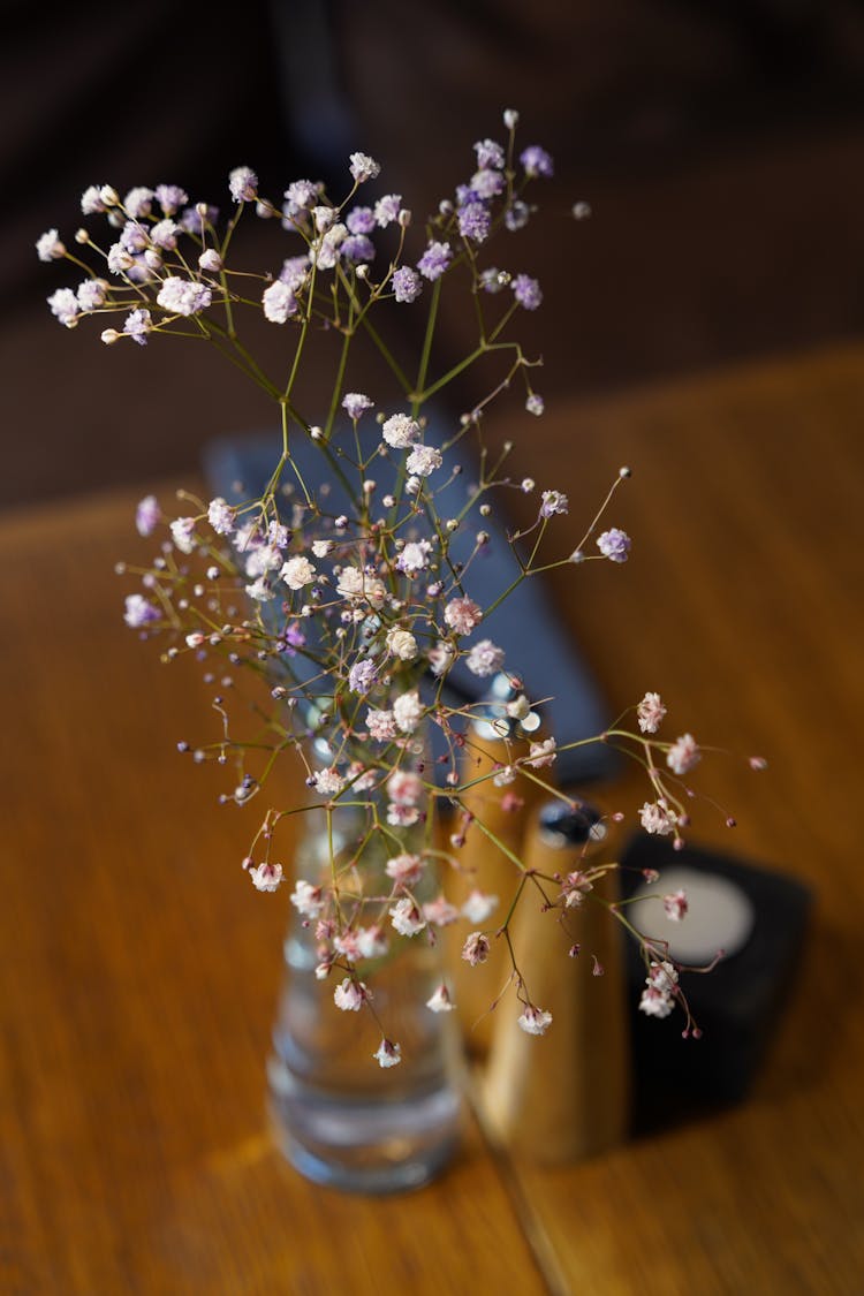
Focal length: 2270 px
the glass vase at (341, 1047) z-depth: 73.3 centimeters.
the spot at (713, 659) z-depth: 97.4 centimeters.
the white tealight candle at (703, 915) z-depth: 80.0 centimeters.
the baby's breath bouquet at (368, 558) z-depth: 67.3 centimeters.
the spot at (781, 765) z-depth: 92.1 centimeters.
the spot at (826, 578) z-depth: 102.0 centimeters.
